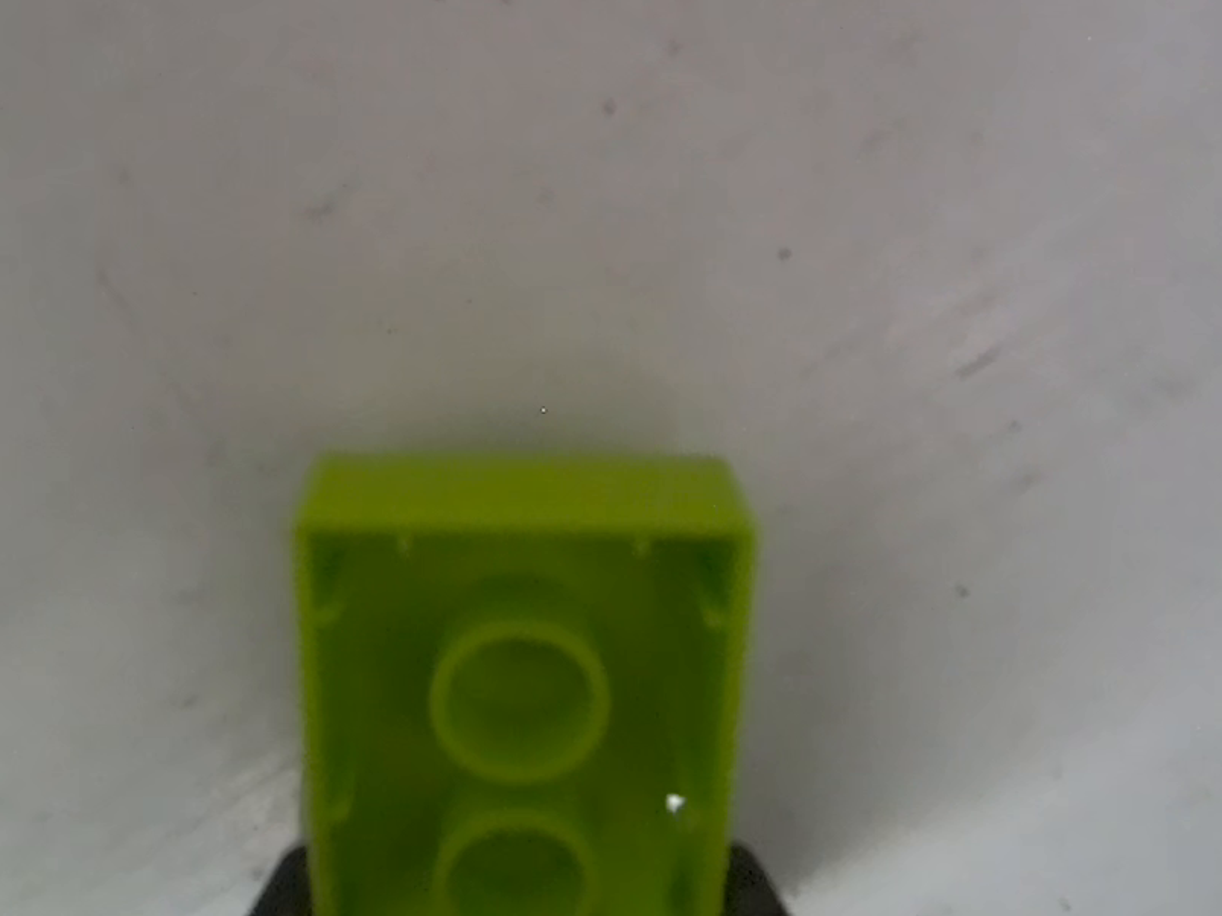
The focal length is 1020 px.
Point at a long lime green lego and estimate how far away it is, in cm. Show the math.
Pixel: (539, 585)
Endpoints: (309, 829), (724, 832)
Size in the image = sqrt((724 - 309)^2 + (832 - 829)^2) = 415 px
True size: about 3.1 cm
Distance from the camera = focal length * true size / size in the image = 1020 * 3.1 / 415 = 7.6 cm
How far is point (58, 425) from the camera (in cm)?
8.5
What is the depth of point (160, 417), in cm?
8.5
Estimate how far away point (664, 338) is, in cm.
8.3
